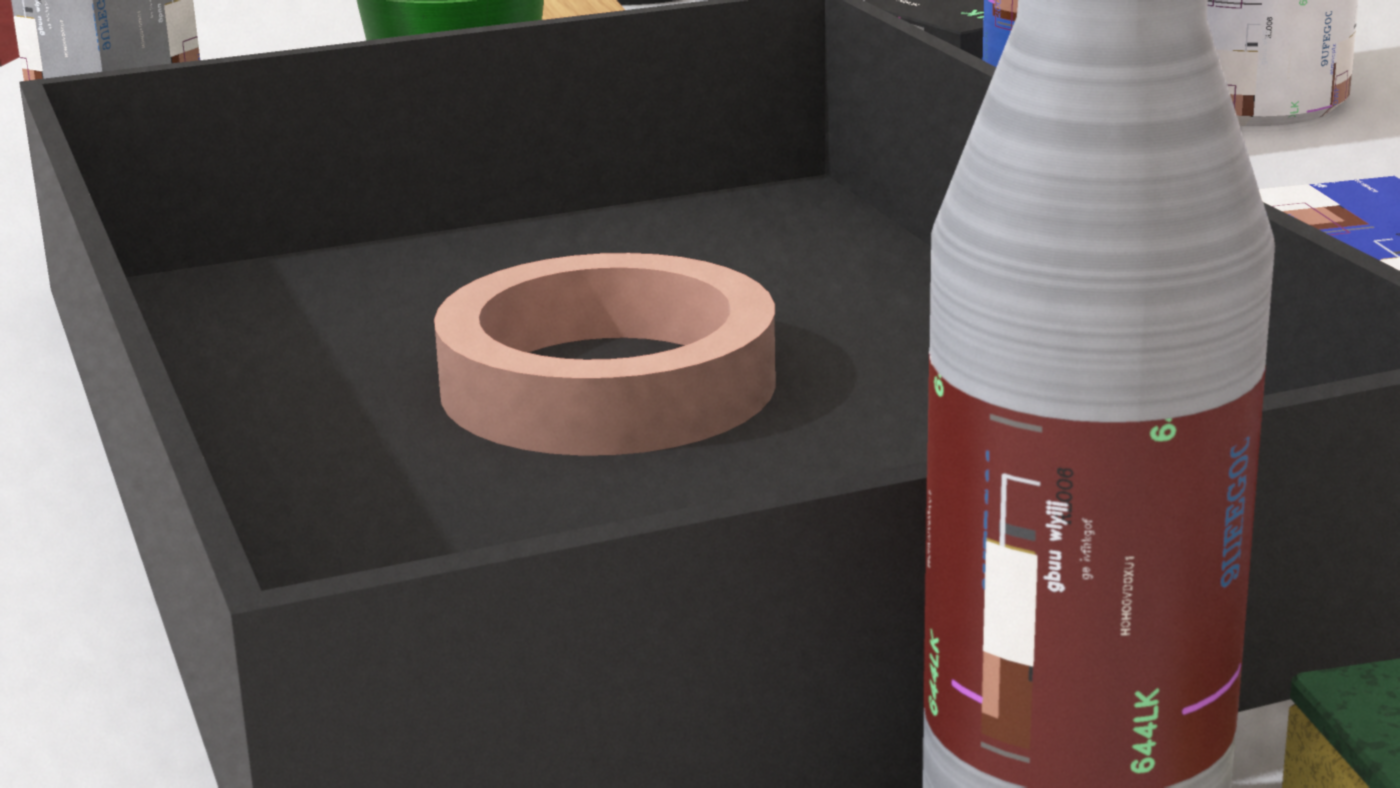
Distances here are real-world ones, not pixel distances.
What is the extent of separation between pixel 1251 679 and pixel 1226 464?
0.131 metres

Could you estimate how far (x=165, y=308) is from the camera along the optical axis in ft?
2.475

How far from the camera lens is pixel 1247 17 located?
2.949 feet

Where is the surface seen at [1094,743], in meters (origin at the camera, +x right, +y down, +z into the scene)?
(0.071, 0.063, 0.405)

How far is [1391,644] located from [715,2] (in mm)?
401

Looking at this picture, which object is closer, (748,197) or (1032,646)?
(1032,646)

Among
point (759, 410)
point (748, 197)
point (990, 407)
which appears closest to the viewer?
point (990, 407)

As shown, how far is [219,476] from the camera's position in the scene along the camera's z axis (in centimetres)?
63.2

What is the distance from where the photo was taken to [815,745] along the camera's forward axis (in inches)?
18.44

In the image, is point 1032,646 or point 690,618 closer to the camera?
point 1032,646

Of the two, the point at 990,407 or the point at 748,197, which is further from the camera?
the point at 748,197

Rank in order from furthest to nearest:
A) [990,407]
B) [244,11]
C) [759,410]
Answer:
[244,11], [759,410], [990,407]

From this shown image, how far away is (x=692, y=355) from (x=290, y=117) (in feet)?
0.715

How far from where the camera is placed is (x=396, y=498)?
61.6cm

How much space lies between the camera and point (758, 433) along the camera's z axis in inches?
25.54

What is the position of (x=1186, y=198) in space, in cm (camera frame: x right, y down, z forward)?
(8.1, -3.2, 37.1)

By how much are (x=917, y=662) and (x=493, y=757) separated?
0.093 m

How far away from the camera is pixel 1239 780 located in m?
0.484

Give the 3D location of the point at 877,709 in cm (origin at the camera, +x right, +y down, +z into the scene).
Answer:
(3.7, 6.6, 47.1)

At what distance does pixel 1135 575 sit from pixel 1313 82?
0.572 metres

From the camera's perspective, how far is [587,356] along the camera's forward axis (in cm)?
70.6

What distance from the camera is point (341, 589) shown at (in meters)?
0.416

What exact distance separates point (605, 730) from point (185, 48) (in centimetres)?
48.0
